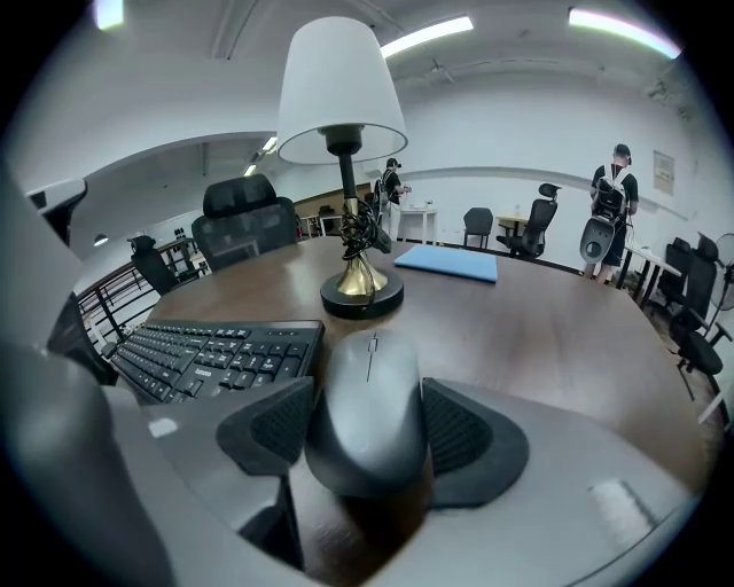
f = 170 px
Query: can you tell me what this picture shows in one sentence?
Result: a gripper is around a dark computer mouse on a brown table with a keyboard, a lamp and a flat blue item, in an office-like room with chairs and a couple of people in the background.
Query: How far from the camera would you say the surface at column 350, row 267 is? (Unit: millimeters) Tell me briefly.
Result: The distance between the lens and the surface at column 350, row 267 is 247 millimeters.
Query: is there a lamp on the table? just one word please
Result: yes
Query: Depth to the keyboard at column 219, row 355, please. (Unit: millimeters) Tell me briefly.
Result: The z-distance from the camera to the keyboard at column 219, row 355 is 144 millimeters.
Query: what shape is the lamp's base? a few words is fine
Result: a round disc
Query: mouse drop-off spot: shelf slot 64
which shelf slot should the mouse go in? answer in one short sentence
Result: the mouse should go in shelf slot 64.
